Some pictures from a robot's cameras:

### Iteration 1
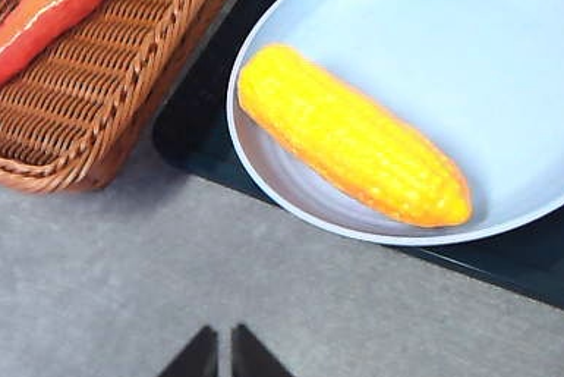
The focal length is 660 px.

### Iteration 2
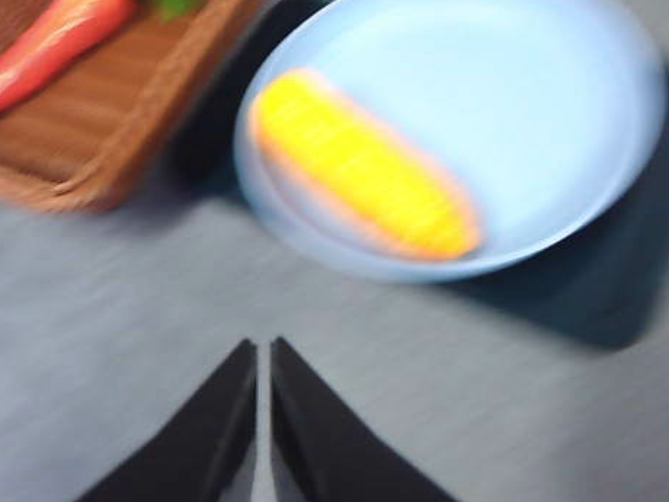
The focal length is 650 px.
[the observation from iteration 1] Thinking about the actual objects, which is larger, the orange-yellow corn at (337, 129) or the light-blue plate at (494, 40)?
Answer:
the light-blue plate
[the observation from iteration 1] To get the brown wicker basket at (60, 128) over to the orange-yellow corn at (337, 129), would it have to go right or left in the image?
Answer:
right
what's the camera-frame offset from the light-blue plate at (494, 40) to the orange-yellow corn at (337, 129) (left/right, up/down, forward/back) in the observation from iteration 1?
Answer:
left 9.2 centimetres, down 5.2 centimetres, back 4.8 centimetres
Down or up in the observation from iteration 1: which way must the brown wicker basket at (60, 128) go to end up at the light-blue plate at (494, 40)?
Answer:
up
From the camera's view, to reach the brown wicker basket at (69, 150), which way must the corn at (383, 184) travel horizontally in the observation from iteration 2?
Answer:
left
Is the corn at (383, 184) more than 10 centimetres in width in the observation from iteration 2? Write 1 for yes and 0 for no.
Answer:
0
